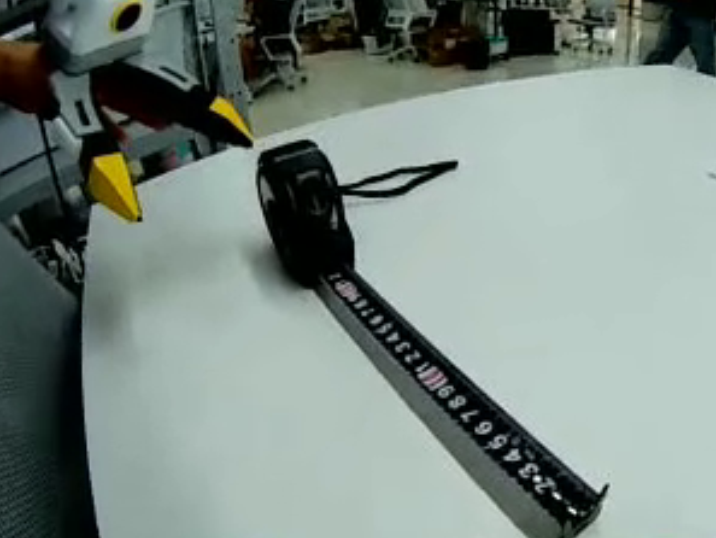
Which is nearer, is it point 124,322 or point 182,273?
point 124,322

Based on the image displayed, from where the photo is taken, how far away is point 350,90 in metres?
4.077

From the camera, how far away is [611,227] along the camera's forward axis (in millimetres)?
356

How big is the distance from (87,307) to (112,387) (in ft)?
0.386

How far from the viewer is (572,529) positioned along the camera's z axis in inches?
6.31

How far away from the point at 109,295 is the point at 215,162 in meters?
0.278

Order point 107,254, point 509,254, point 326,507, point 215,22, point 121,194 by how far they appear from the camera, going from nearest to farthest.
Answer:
1. point 326,507
2. point 121,194
3. point 509,254
4. point 107,254
5. point 215,22

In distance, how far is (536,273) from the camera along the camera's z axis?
0.318 metres

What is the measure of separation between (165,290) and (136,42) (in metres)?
0.189

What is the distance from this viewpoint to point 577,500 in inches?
6.51

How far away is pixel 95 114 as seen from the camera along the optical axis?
1.030 ft

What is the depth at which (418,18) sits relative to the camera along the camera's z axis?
4776mm

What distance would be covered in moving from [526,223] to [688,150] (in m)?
0.283

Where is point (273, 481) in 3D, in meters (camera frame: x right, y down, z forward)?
(-0.042, 0.094, 0.216)

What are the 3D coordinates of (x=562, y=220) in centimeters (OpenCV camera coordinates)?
(15.8, -4.0, 37.4)

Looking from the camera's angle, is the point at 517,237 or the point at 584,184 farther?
the point at 584,184

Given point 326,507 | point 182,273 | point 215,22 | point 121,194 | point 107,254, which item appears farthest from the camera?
point 215,22

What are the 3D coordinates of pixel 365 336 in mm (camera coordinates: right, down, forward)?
(4, 37, 282)

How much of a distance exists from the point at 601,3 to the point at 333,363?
6144mm

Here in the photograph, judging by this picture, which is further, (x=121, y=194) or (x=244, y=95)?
(x=244, y=95)

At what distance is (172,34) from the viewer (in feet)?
3.641

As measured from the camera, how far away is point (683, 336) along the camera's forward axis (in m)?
0.246

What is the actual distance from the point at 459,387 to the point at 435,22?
5131 millimetres
